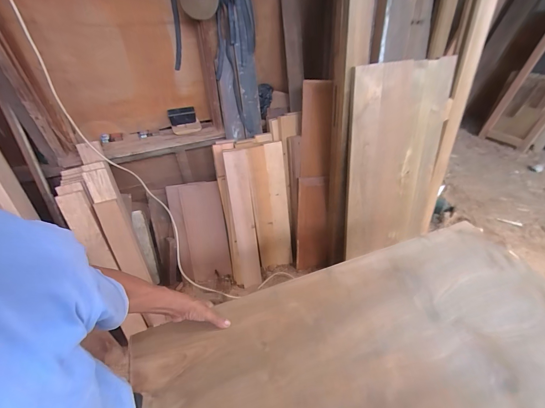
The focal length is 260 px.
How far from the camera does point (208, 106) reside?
4.539 ft

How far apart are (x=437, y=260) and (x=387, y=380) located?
40.4cm

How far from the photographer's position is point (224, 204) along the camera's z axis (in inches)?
56.04

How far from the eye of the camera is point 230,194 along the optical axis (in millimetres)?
1369

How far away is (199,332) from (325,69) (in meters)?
1.522

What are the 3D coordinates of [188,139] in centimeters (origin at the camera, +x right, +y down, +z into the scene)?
(-44.9, -34.5, 139.1)

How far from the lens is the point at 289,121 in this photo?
1.372m

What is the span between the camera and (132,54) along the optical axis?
113.7cm

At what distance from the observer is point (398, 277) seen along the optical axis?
2.493 ft

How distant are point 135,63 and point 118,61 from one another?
2.65 inches

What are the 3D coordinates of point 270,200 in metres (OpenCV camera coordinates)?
(-0.013, -0.021, 1.440)

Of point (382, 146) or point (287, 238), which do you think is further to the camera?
point (287, 238)

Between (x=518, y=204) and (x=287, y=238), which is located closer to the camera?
(x=287, y=238)

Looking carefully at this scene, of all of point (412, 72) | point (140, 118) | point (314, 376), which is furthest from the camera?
point (140, 118)

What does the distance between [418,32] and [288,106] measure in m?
0.674

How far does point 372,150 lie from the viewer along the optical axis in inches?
48.25

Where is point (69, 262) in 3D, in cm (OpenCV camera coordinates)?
(-17.7, 5.1, 22.7)

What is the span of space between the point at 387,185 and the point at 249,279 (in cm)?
93.0

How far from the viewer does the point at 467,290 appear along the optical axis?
0.731 metres

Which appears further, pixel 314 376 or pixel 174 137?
pixel 174 137

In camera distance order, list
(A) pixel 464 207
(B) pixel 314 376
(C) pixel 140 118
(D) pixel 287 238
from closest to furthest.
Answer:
(B) pixel 314 376
(C) pixel 140 118
(D) pixel 287 238
(A) pixel 464 207

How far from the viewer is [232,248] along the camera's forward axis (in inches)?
56.60

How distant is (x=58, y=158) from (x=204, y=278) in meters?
0.958
